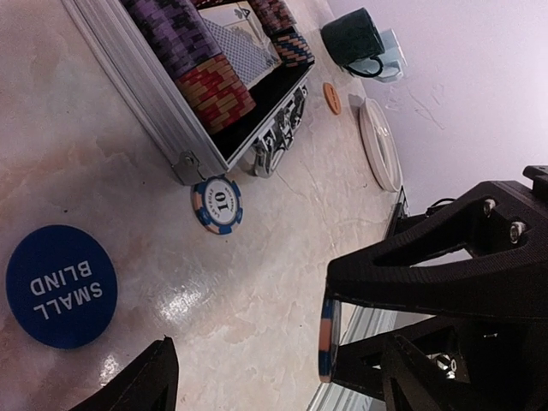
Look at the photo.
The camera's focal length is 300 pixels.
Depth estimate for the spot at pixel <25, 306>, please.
Around 3.1 inches.

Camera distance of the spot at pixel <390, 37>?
Around 18.6 inches.

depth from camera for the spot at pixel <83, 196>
Around 4.4 inches.

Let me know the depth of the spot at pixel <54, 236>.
Around 3.8 inches.

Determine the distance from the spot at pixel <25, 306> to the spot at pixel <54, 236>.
Around 1.2 inches.

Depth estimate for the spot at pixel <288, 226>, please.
Around 9.6 inches.

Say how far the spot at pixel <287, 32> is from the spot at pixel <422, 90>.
Around 20.7 inches.

